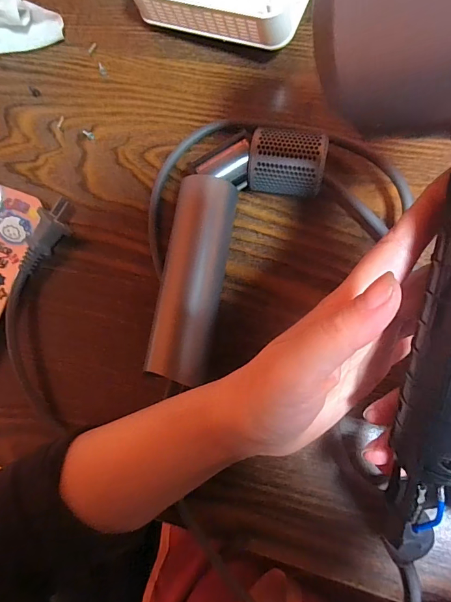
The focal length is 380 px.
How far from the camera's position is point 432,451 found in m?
0.143

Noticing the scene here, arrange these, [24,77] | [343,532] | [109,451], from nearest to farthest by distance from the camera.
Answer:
1. [109,451]
2. [343,532]
3. [24,77]

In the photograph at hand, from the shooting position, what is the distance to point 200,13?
24.5 centimetres

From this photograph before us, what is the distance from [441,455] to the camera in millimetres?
140

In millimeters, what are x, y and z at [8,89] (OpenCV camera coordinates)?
(-168, -163, 292)

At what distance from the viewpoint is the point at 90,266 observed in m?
0.272

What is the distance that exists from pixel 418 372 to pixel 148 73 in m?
0.272

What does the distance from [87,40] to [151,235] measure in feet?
0.537

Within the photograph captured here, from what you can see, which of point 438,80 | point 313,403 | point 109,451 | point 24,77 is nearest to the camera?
point 438,80

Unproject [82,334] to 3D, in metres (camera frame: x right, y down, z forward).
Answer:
(-0.103, 0.024, 0.271)

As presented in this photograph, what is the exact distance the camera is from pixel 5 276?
266 mm

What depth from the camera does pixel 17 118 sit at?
0.288m

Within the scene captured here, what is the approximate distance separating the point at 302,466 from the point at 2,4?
1.219 ft

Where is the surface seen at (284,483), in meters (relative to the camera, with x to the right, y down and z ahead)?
(0.037, 0.116, 0.239)

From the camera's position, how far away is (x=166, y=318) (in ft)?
0.731

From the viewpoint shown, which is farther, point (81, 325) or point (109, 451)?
point (81, 325)

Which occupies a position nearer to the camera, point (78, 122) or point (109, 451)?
point (109, 451)

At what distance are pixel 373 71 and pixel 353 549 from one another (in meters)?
0.252

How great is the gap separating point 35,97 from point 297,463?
1.067 feet

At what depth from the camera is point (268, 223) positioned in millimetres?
257

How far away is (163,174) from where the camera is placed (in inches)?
10.39

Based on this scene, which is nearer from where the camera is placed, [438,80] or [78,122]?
[438,80]

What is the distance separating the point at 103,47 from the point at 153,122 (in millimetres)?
75
